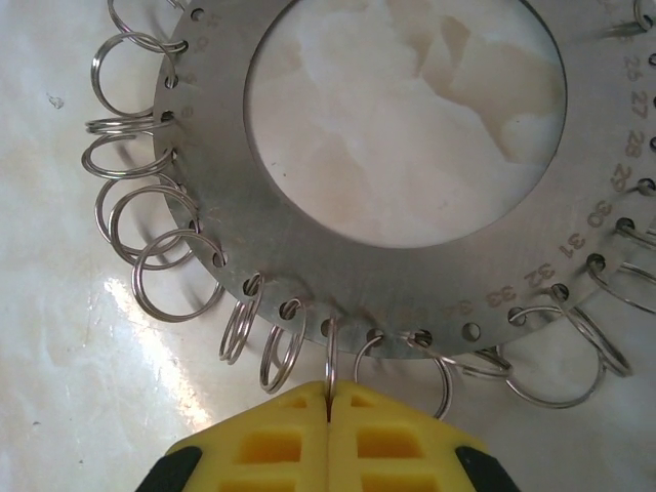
What is the distance between the camera and the spot at (82,110)? No need to be exact.
12 cm
what is distance of the spot at (94,450) to the camera
No need to be exact.
10 cm
is the spot at (171,38) nearer to camera compared to the spot at (559,236)
Answer yes or no.
no
how far away is the spot at (360,57) from the camera in this shot
No need to be exact.
11 cm
